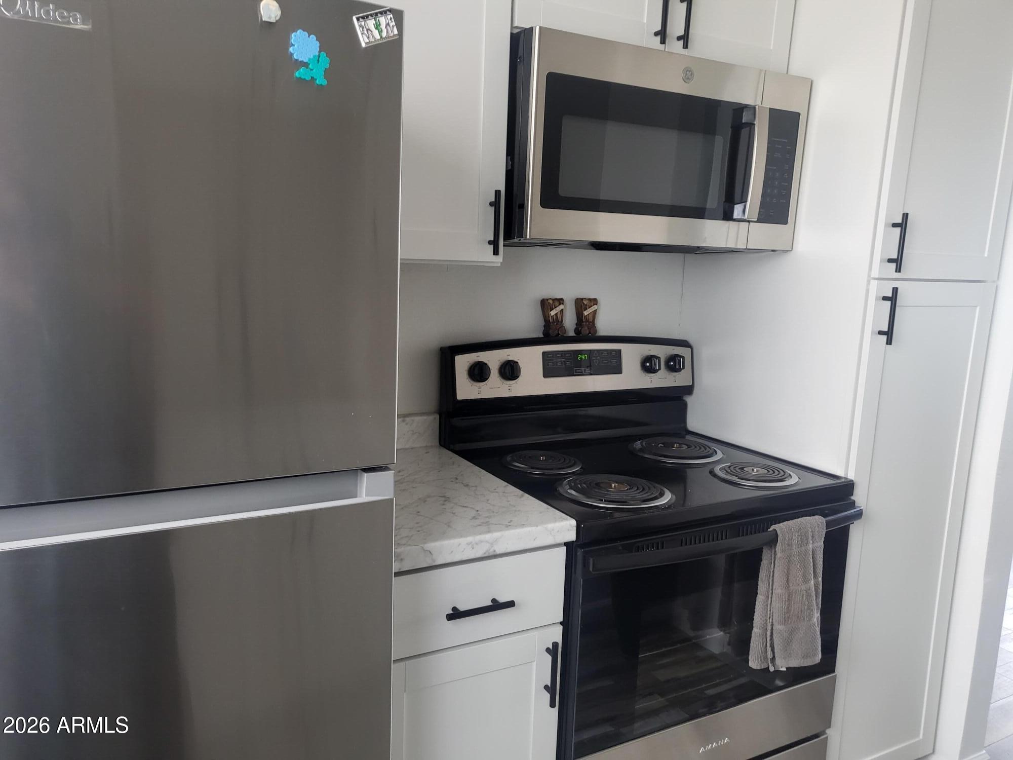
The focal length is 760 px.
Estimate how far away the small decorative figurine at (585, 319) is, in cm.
203.1
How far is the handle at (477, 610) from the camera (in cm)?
131.5
